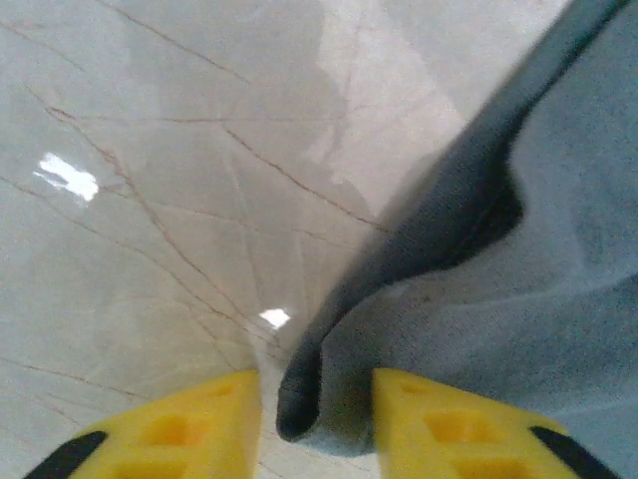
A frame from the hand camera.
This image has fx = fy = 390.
- What is the true 3D distance from the spot at x=265, y=316 to the spot at x=266, y=335? In m, please.
- 0.005 m
- What is the true 3D distance from the spot at x=252, y=355 to the spot at x=162, y=320? In m, please.
- 0.021 m
- What is the true 3D distance from the spot at x=603, y=322 to the spot at x=250, y=117?
A) 0.090 m
B) 0.042 m
C) 0.196 m
D) 0.019 m
- A) 0.090 m
- How far into the scene is the spot at x=603, y=322, counting from the camera?
A) 0.021 m
B) 0.043 m
C) 0.010 m
D) 0.090 m
- D) 0.090 m
- How much deeper does the spot at x=252, y=355 sit in the image than the spot at x=250, y=117? In m, please.
- 0.020 m
- At what distance from the camera does the spot at x=265, y=316 appear?
A) 0.041 m
B) 0.058 m
C) 0.083 m
- C) 0.083 m
- Please report the distance between the lens and the spot at x=266, y=335.
A) 0.085 m
B) 0.162 m
- A) 0.085 m
- depth from camera for the spot at x=162, y=320
A) 0.036 m
B) 0.078 m
- B) 0.078 m
